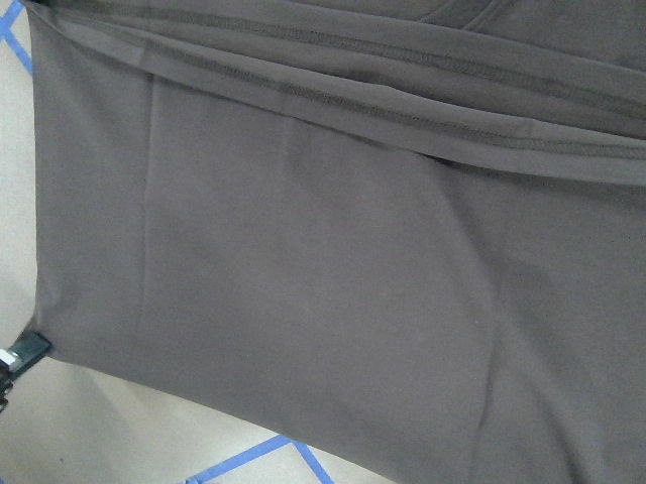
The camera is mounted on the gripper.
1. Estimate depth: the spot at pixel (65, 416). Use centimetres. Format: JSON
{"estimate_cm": 46.7}
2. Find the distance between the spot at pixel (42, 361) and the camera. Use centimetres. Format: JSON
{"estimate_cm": 45.6}
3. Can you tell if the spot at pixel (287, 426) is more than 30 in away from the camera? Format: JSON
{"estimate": false}
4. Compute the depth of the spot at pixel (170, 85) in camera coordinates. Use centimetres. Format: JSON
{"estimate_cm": 33.1}
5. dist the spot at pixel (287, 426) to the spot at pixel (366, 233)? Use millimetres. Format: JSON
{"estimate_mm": 177}
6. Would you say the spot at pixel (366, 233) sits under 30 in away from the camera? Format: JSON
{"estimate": true}
